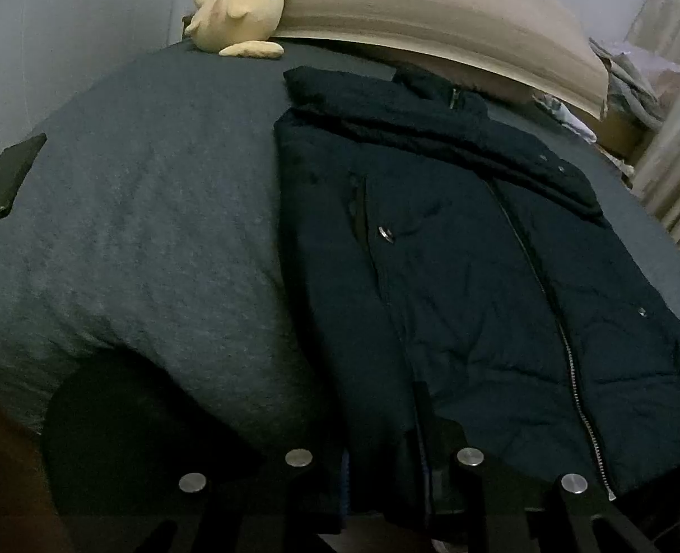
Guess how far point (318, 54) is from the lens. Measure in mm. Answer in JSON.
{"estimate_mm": 646}

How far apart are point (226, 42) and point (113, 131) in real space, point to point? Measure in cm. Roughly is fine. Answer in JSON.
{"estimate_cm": 34}

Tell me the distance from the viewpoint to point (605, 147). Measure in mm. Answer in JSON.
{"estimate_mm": 1258}

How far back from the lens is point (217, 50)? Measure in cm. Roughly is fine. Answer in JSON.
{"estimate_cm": 52}

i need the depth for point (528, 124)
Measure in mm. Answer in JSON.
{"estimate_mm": 746}

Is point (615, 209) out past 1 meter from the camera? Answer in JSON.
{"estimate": false}

